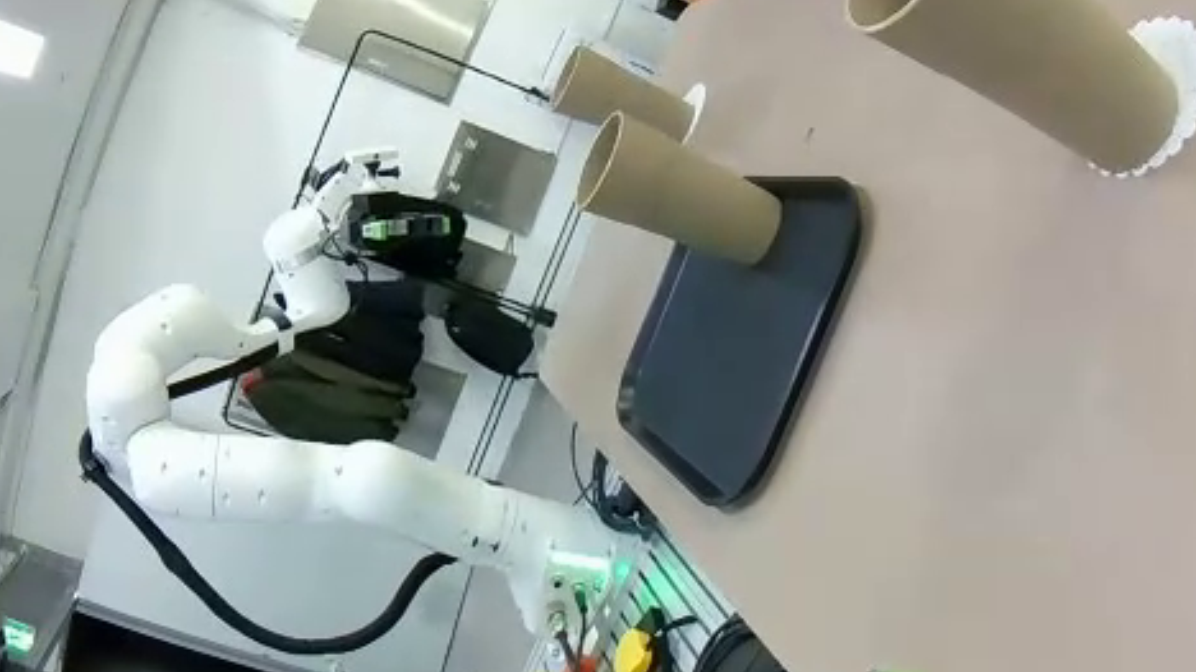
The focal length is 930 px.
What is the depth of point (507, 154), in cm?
442.5
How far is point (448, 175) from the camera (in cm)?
439.0
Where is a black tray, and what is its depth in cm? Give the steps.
Pixel: (719, 369)
Endpoints: (675, 473), (799, 176)
Size in the image = sqrt((799 - 675)^2 + (473 - 176)^2) = 322 px
Real size ≈ 26.8 cm
Depth = focal length * real size / size in the image = 930 * 26.8 / 322 = 77.4 cm
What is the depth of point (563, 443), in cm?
403.8
